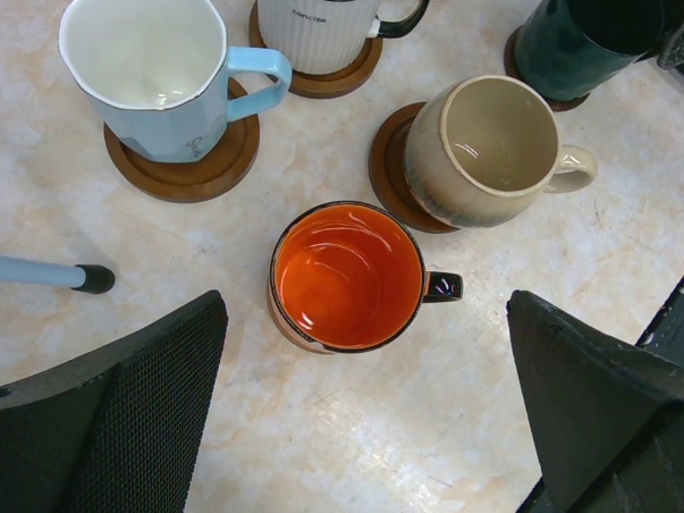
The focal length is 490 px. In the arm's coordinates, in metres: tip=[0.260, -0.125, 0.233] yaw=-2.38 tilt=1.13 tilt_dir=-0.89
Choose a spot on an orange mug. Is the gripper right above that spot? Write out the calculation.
Orange mug: at (353, 285)
Spot straight below the gripper: (317, 341)
Offset right in the image ≈ 0.025 m
Offset up in the image ≈ 0.040 m
Image right, in the arm's axes = (cos(yaw), sin(yaw)) = (cos(-2.38), sin(-2.38)) = (-0.724, -0.690)
Image up, in the arm's axes = (-sin(yaw), cos(yaw)) = (0.690, -0.724)
Move = offset right × image right + offset up × image up = 0.025 × (-0.724, -0.690) + 0.040 × (0.690, -0.724) = (0.009, -0.046) m
Target = tip + move = (0.260, -0.125) + (0.009, -0.046) = (0.269, -0.171) m
Distance to move = √(0.009² + (-0.046)²) = 0.047 m
Lined up (within 0.02 m)? 0.047 ≥ 0.02, so no
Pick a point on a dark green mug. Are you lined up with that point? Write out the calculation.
Dark green mug: at (567, 31)
Spot straight below the gripper: (317, 341)
Offset right in the image ≈ 0.173 m
Offset up in the image ≈ 0.221 m
Image right, in the arm's axes = (cos(yaw), sin(yaw)) = (cos(-2.38), sin(-2.38)) = (-0.724, -0.690)
Image up, in the arm's axes = (-sin(yaw), cos(yaw)) = (0.690, -0.724)
Move = offset right × image right + offset up × image up = 0.173 × (-0.724, -0.690) + 0.221 × (0.690, -0.724) = (0.027, -0.279) m
Target = tip + move = (0.260, -0.125) + (0.027, -0.279) = (0.287, -0.404) m
Distance to move = √(0.027² + (-0.279)²) = 0.280 m
Lined up (within 0.02 m)? 0.280 ≥ 0.02, so no
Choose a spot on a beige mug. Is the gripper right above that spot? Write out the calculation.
Beige mug: at (490, 158)
Spot straight below the gripper: (317, 341)
Offset right in the image ≈ 0.125 m
Offset up in the image ≈ 0.136 m
Image right, in the arm's axes = (cos(yaw), sin(yaw)) = (cos(-2.38), sin(-2.38)) = (-0.724, -0.690)
Image up, in the arm's axes = (-sin(yaw), cos(yaw)) = (0.690, -0.724)
Move = offset right × image right + offset up × image up = 0.125 × (-0.724, -0.690) + 0.136 × (0.690, -0.724) = (0.003, -0.185) m
Target = tip + move = (0.260, -0.125) + (0.003, -0.185) = (0.263, -0.310) m
Distance to move = √(0.003² + (-0.185)²) = 0.185 m
Lined up (within 0.02 m)? 0.185 ≥ 0.02, so no
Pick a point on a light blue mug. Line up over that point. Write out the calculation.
Light blue mug: at (152, 61)
Spot straight below the gripper: (317, 341)
Offset right in the image ≈ -0.118 m
Offset up in the image ≈ 0.178 m
Image right, in the arm's axes = (cos(yaw), sin(yaw)) = (cos(-2.38), sin(-2.38)) = (-0.724, -0.690)
Image up, in the arm's axes = (-sin(yaw), cos(yaw)) = (0.690, -0.724)
Move = offset right × image right + offset up × image up = -0.118 × (-0.724, -0.690) + 0.178 × (0.690, -0.724) = (0.208, -0.047) m
Target = tip + move = (0.260, -0.125) + (0.208, -0.047) = (0.468, -0.172) m
Distance to move = √(0.208² + (-0.047)²) = 0.213 m
Lined up already (within 0.02 m)? 0.213 ≥ 0.02, so no
